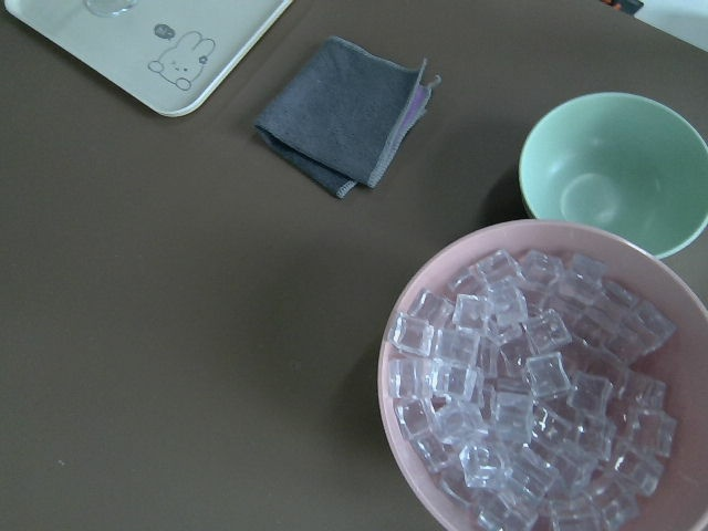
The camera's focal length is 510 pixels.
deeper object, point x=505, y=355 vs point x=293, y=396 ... point x=293, y=396
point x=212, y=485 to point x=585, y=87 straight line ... 459 millimeters
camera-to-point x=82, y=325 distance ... 452 millimeters
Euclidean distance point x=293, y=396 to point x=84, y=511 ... 187 millimeters
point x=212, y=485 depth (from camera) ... 394 millimeters
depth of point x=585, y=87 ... 456 millimeters
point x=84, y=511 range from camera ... 401 millimeters
